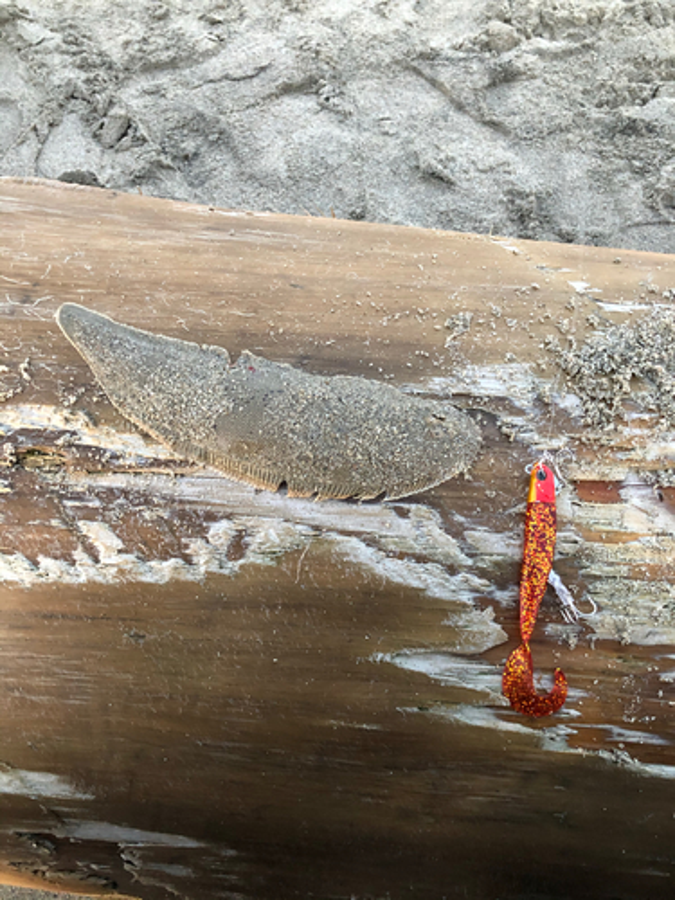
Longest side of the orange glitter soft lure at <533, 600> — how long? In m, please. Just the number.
0.105
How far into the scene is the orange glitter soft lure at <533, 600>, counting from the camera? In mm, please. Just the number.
307
